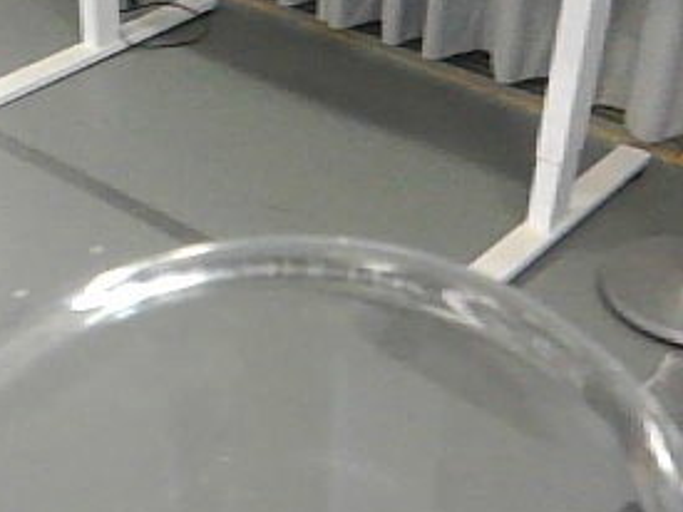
Prompt: depth of the spot at (416, 50)
Report lengths in meters.
Response: Approximately 2.61 meters.

Prompt: How far away does the spot at (597, 446) sit from the point where this was shot in meters?
Response: Around 0.11 meters.

Prompt: Give me the depth of the spot at (207, 145). Report lengths in meters.
Response: 2.26 meters.

Prompt: Check if the spot at (58, 13) is closer to camera than the spot at (214, 456). Return a boolean.
Response: False

Prompt: In this picture, how far from the camera is the spot at (214, 359) in meters?
Response: Depth: 0.12 meters.

